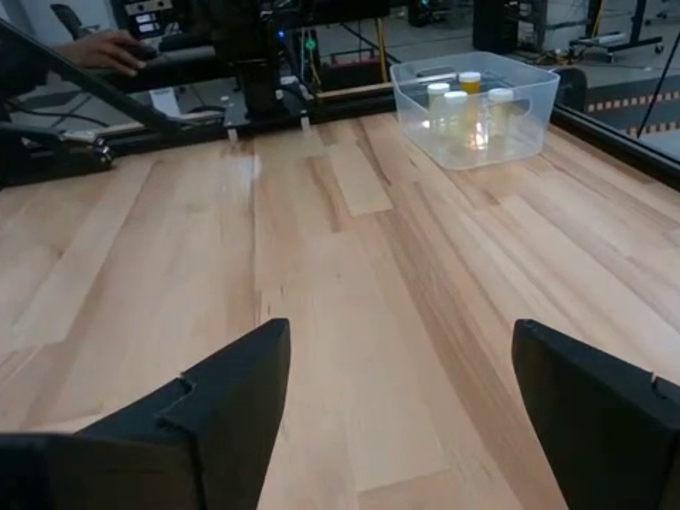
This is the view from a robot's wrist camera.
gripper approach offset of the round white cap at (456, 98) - 15.5 in
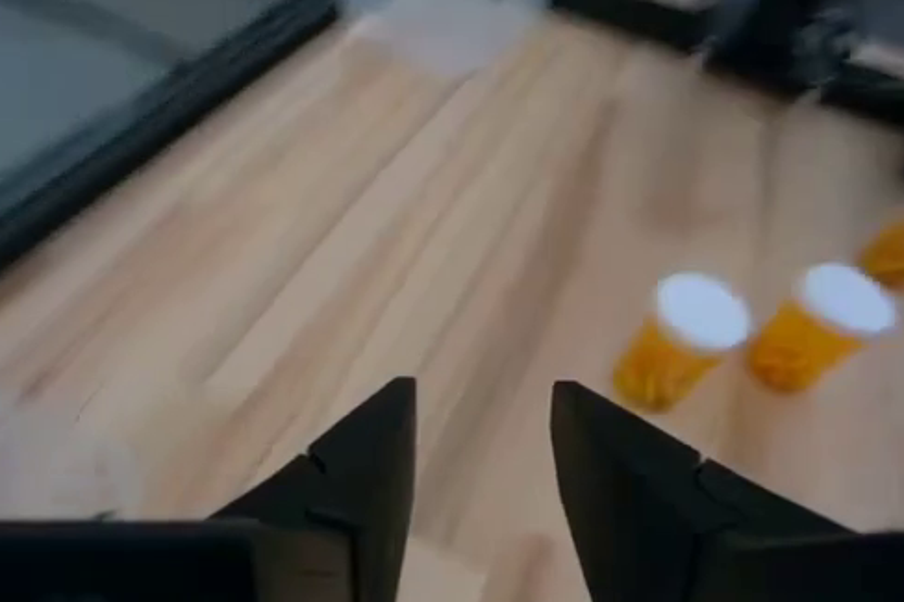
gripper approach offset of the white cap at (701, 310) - 6.7 in
